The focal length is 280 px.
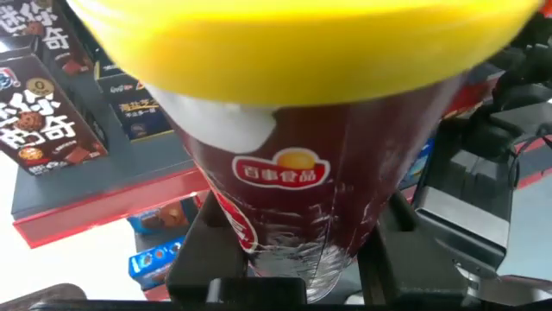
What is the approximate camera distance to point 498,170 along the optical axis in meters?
0.481

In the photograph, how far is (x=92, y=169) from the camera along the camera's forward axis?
1.117 ft

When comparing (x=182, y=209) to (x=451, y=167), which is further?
(x=182, y=209)

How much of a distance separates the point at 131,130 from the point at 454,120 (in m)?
0.558

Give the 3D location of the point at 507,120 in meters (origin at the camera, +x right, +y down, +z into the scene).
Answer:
(0.342, -0.057, 0.410)

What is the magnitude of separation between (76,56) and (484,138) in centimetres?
63.5

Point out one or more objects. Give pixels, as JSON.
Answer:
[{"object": "can", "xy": [301, 173]}]

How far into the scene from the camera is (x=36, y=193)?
316 mm

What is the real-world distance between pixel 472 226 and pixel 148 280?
0.613m

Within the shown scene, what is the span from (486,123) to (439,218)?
172mm

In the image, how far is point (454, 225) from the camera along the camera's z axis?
42.0 centimetres

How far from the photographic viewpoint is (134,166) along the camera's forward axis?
349mm

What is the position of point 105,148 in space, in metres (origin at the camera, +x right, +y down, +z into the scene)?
(-0.211, -0.014, 0.349)

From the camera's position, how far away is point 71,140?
1.041ft

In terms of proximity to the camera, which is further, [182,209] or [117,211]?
[182,209]

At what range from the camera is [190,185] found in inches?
14.18

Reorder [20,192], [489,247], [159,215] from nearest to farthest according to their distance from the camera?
1. [20,192]
2. [489,247]
3. [159,215]

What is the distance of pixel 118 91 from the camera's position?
0.321 metres
